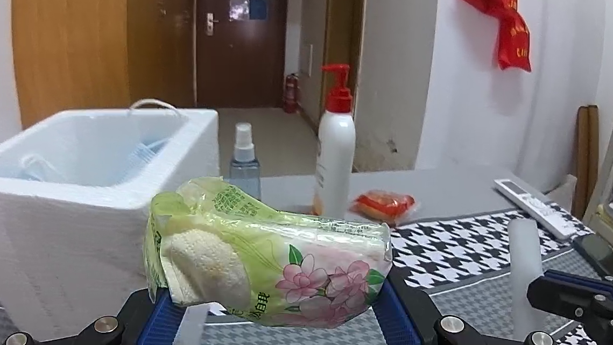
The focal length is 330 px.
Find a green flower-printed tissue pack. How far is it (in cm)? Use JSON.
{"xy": [214, 245], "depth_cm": 9.7}
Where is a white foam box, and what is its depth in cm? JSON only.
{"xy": [58, 250], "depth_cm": 15.5}
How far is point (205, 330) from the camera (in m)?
0.262
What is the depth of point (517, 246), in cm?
16.0
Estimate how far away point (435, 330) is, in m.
0.073
